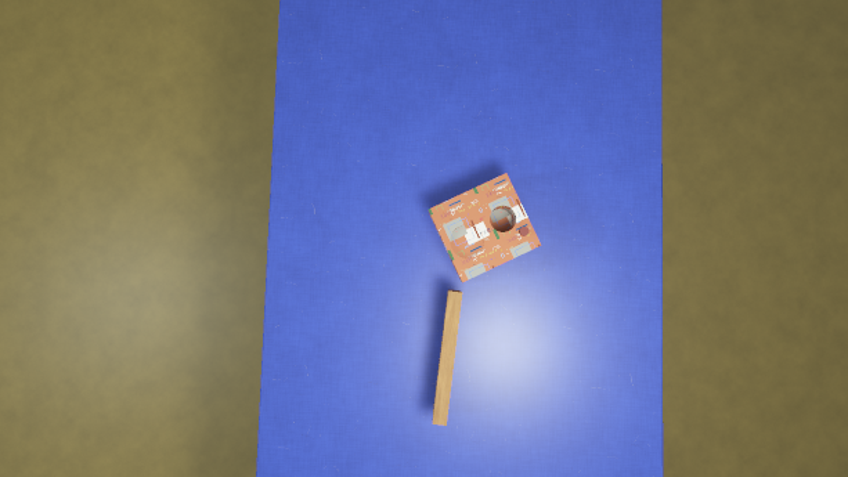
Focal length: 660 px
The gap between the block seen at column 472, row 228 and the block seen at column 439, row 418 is 15 mm.
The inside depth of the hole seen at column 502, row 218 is 56 mm.
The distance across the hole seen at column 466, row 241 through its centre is 53 mm.
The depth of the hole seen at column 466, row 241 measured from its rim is 8 mm.
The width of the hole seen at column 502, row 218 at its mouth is 42 mm.
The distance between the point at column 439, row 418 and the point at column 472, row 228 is 293 mm.
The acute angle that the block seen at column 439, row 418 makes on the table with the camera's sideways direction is 83°.
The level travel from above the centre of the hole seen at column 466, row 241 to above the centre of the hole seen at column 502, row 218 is 67 mm.
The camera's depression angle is 87°.
